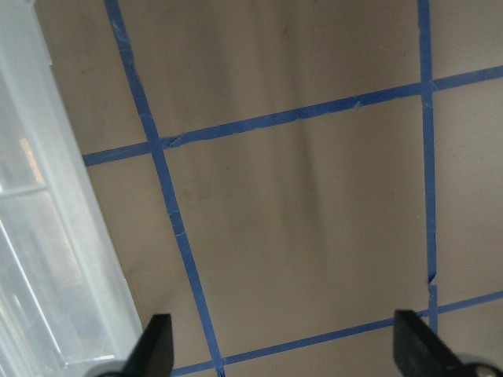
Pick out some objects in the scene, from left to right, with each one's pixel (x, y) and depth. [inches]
1. clear plastic container: [67, 308], 13.6 in
2. blue tape: [90, 159], 11.9 in
3. blue tape: [116, 20], 10.7 in
4. blue tape: [266, 121], 12.2 in
5. blue tape: [427, 86], 12.3 in
6. blue tape: [481, 75], 12.4 in

